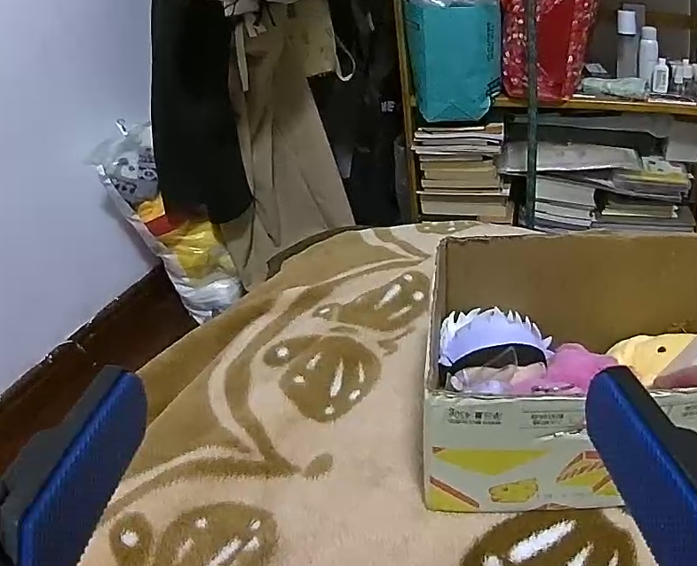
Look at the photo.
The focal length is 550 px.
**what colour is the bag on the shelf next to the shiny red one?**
it's teal.

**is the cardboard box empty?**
no, there are some soft toys inside it.

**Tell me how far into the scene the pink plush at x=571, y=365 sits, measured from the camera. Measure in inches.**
12.5

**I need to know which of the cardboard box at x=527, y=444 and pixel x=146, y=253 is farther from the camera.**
pixel x=146, y=253

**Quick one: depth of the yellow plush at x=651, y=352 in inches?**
13.2

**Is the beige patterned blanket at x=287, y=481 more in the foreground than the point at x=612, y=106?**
yes

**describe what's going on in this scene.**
an open cardboard box holding a few plush toys sits on a soft patterned blanket, with the gripper's two fingers at the bottom edges of the view. behind it, clothes hang next to a shelf packed with stacks of books, bags and bottles. a stuffed plastic bag rests against the wall on the left.

